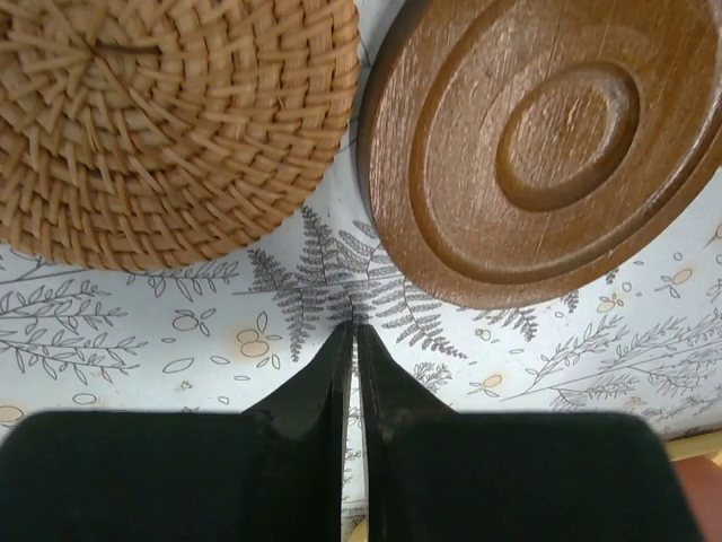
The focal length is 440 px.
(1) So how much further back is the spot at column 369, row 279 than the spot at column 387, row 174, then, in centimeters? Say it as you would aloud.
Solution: three centimetres
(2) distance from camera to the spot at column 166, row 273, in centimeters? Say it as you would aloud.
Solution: twelve centimetres
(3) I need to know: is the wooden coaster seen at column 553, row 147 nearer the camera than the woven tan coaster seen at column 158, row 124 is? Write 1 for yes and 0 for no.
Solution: 0
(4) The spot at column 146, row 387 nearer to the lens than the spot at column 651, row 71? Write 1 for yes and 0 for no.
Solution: 0
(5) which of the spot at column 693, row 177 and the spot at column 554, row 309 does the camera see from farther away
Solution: the spot at column 554, row 309
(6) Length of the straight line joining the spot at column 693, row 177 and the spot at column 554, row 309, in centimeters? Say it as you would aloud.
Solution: six centimetres
